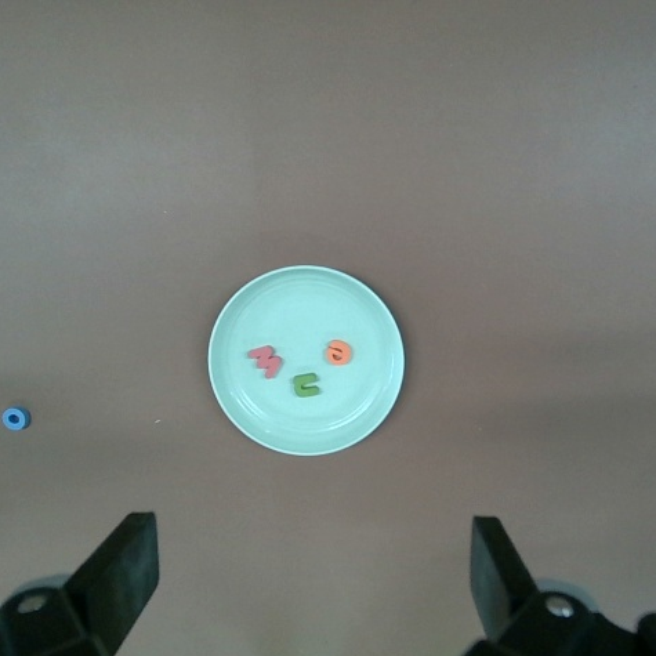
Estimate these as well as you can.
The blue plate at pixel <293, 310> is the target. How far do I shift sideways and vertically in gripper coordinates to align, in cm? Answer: 4.8 cm left, then 3.9 cm up
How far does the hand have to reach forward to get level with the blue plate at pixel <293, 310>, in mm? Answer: ~395 mm
